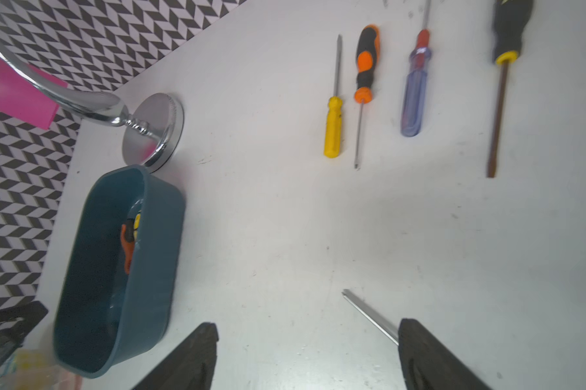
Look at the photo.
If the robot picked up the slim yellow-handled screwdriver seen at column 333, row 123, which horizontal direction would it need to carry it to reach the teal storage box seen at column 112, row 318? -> Left.
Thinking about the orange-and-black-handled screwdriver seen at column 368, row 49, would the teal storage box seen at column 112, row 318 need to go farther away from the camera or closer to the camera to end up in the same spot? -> Closer.
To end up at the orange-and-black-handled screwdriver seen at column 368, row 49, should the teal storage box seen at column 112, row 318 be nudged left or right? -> Right.
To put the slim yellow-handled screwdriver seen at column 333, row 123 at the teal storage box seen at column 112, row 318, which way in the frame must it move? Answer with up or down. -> Down.
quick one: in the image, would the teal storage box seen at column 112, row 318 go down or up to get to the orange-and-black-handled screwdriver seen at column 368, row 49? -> Up.
